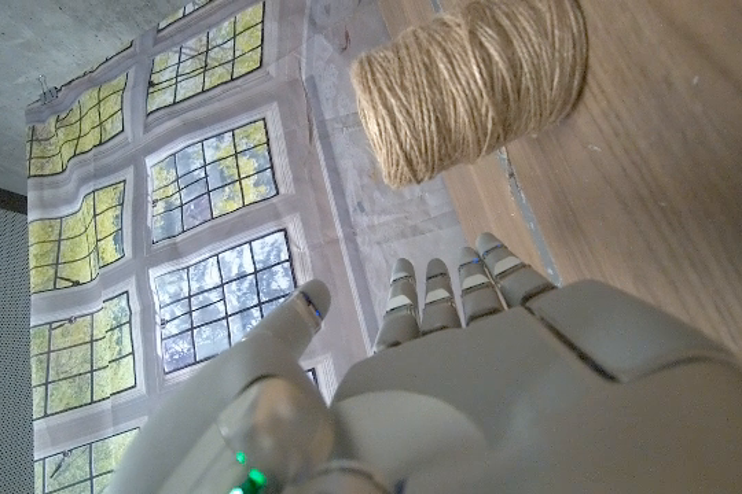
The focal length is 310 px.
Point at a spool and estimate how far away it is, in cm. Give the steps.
Location: (476, 83)
Edges: (365, 129), (586, 29)
Size in pixels = √((586 - 365)² + (129 - 29)²) = 243 px
True size ≈ 10.8 cm
Depth = focal length · true size / size in pixels = 310 · 10.8 / 243 = 13.8 cm
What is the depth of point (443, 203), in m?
0.537
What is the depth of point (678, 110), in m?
0.110
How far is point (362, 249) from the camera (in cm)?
53.1
